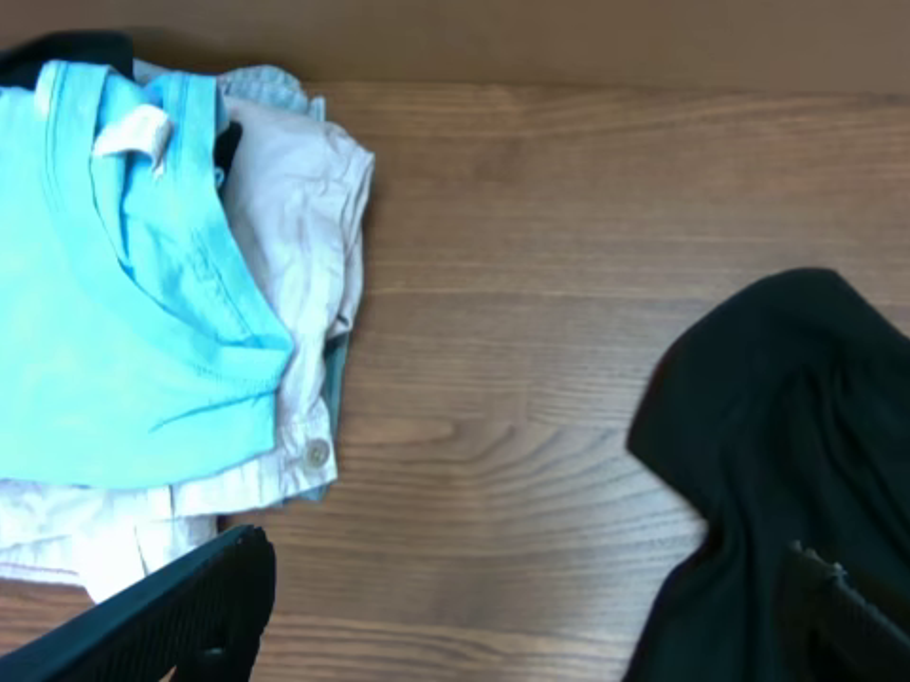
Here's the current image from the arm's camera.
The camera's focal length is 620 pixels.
1. how far forward along the gripper's axis is the fabric near 133,372 relative to the finger tips
I need it in centimetres. Return JSON.
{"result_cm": 17.5}
2. Need the left-right offset of the fabric near 133,372 wrt the fingertips. I need it in centimetres. Return JSON. Count right as positive.
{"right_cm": -18.1}
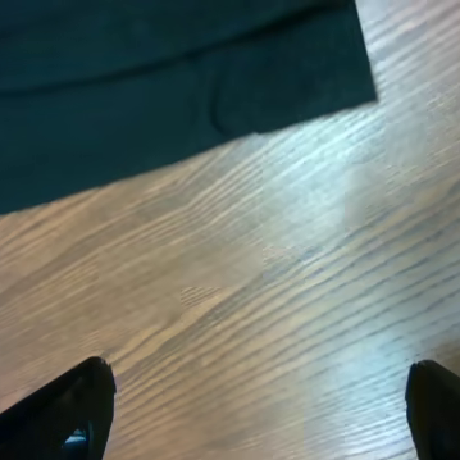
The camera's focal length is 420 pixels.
3. how far forward along the gripper's axis is the fabric near 27,100 relative to the finger tips
I need it in centimetres. Return JSON.
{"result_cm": 27.4}
4. Need the left-right offset of the fabric near 27,100 wrt the fingertips. I need it in centimetres. Return JSON. Use signs: + is right.
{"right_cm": -18.9}
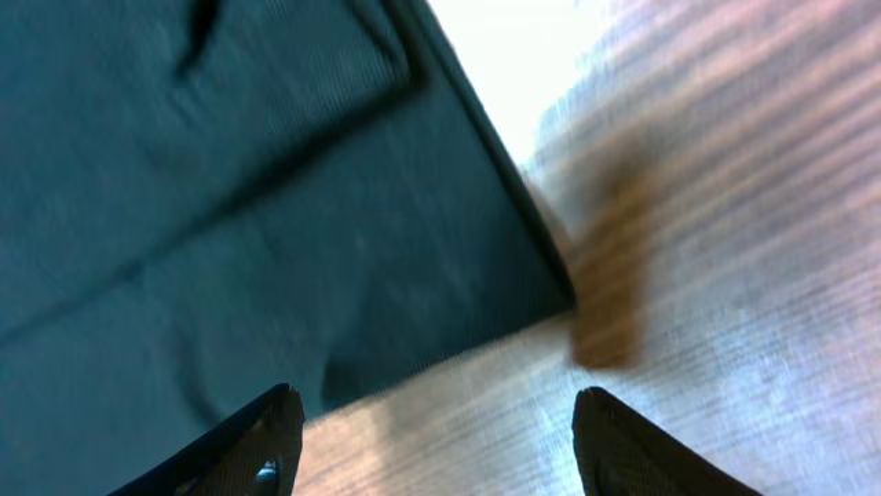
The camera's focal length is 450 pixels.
5. how far forward along the gripper's axis is the fabric near 267,234 relative to the finger tips
I need it in centimetres. Return JSON.
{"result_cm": 4.3}
6. Need the left-right offset of the fabric near 267,234 wrt the fingertips. I need it in centimetres. Return JSON. Count right as positive.
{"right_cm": -4.8}
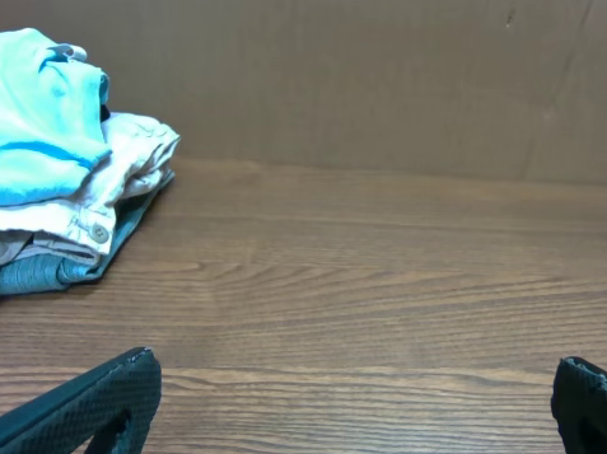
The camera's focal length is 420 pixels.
7. how far forward along the gripper's axis is the fabric near 29,93 relative to the finger tips
I need it in centimetres. Return JSON.
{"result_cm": 26.5}
8. Need the left-right offset of the fabric near 29,93 wrt the fingertips. I need it in centimetres. Return JSON. Positive means right.
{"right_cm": -26.1}
